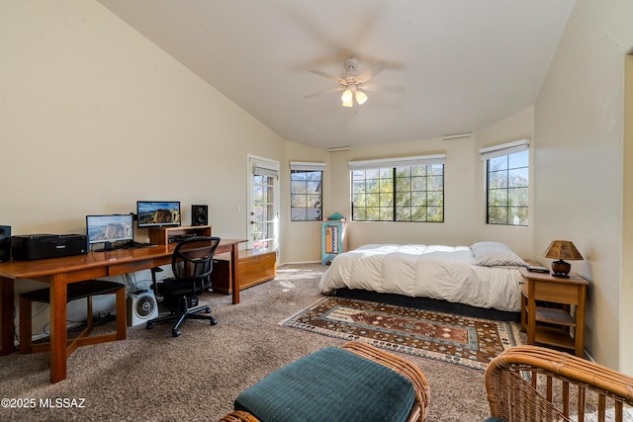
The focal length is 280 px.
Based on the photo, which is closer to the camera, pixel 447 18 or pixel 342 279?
pixel 447 18

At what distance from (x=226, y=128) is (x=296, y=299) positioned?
276 cm

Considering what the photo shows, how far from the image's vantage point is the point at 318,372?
1199 millimetres

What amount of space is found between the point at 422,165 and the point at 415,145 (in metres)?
0.39

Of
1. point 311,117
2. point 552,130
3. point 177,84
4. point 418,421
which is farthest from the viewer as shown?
point 311,117

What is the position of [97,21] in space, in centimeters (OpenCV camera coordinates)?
(-221, -192, 288)

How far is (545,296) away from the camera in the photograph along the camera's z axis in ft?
7.29

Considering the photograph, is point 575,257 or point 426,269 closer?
point 575,257

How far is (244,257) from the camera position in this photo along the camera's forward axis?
13.1 feet

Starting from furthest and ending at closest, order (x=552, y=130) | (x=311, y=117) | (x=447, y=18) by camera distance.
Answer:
(x=311, y=117) > (x=552, y=130) > (x=447, y=18)

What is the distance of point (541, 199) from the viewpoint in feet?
11.1

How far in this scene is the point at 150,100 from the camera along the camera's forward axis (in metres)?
3.36

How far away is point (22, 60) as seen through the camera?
7.80 feet

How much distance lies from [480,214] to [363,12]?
3.62m

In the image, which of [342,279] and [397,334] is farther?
[342,279]

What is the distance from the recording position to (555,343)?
7.22ft

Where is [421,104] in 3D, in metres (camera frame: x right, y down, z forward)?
(1.49, -1.51, 4.02)

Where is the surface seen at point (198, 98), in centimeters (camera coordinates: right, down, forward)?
(-163, -156, 393)

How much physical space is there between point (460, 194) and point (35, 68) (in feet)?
18.3

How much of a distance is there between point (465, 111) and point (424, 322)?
10.0 ft

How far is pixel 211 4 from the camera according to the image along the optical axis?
2.75m

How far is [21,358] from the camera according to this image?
2.18m

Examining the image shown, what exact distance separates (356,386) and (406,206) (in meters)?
4.72
